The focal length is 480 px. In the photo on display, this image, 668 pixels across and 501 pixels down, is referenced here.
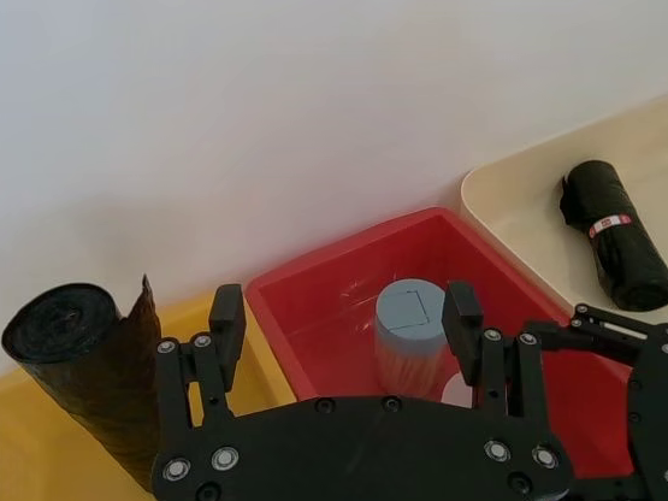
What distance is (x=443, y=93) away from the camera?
364 mm

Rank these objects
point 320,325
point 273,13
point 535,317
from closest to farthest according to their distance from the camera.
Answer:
point 273,13, point 535,317, point 320,325

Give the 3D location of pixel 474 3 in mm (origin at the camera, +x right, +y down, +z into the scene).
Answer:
(99, -174, 329)

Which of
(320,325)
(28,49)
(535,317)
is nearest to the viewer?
(28,49)

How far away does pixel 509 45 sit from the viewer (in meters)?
0.367

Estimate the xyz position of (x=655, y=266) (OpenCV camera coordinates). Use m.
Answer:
(0.265, 0.013, 0.385)

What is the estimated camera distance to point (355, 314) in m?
0.408

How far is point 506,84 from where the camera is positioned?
1.278 feet

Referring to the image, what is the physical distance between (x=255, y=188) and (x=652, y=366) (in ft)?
0.815

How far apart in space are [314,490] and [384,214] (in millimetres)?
326

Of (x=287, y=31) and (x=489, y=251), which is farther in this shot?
(x=489, y=251)

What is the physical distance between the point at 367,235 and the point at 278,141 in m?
0.113

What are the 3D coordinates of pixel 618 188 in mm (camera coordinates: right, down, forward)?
(277, -60, 456)

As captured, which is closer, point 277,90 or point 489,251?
point 277,90

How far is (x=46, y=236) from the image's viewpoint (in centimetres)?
27.5

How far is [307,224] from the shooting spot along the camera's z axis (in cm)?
37.4

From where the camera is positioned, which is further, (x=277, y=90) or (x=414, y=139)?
(x=414, y=139)

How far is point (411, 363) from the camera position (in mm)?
307

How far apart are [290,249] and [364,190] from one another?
0.249 feet

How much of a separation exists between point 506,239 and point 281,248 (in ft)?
0.788

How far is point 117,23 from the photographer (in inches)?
9.15

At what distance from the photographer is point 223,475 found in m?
0.103

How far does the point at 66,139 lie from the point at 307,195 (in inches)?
6.41
